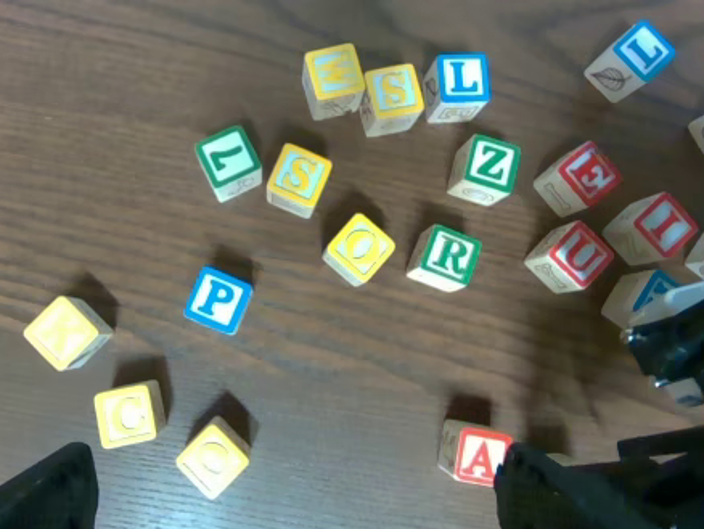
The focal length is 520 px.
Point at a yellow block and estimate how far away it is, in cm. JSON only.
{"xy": [212, 460], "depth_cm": 28.3}
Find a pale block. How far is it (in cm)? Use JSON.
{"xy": [651, 230], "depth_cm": 30.5}
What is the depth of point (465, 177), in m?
0.305
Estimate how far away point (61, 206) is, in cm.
32.2
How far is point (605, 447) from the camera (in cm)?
32.4
